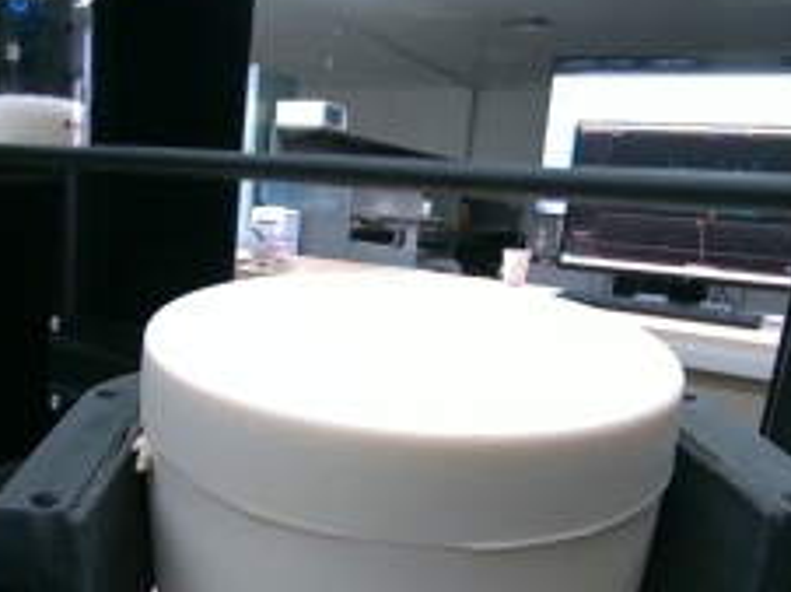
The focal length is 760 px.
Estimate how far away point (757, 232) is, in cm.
167.3
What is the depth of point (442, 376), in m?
0.073
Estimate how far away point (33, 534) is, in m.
0.071
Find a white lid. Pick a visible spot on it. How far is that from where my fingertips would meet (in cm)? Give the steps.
Where the fingertips would meet: at (377, 416), depth ~ 11.2 cm
White lid: at (407, 478), depth ~ 6.4 cm
Ahead = object depth - fingertip depth = 6.4 - 11.2 = -4.8 cm
Right of the fingertips ~ -0.1 cm
Down from the fingertips ~ 0.2 cm
Total distance = sqrt(ahead**2 + right**2 + down**2) = sqrt((-4.8)**2 + (-0.1)**2 + 0.2**2) = 4.8 cm
